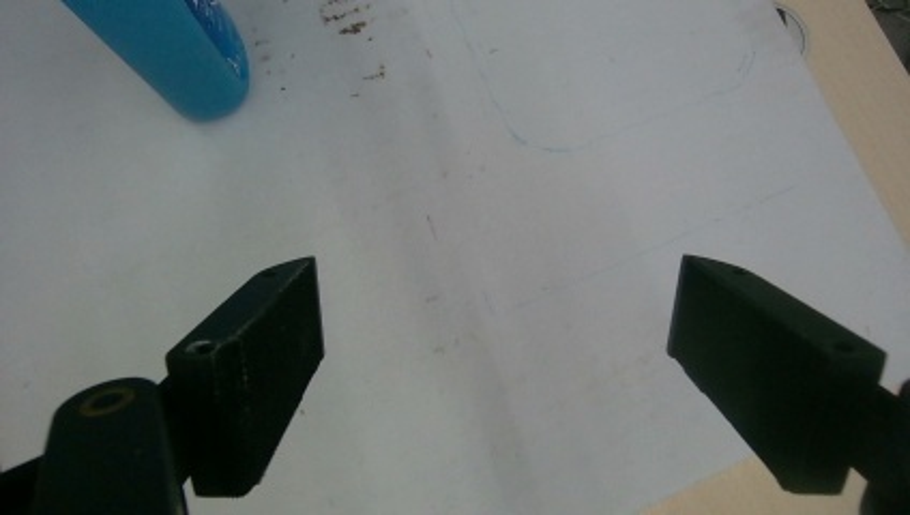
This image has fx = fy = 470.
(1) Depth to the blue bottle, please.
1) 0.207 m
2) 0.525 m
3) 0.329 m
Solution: 1) 0.207 m
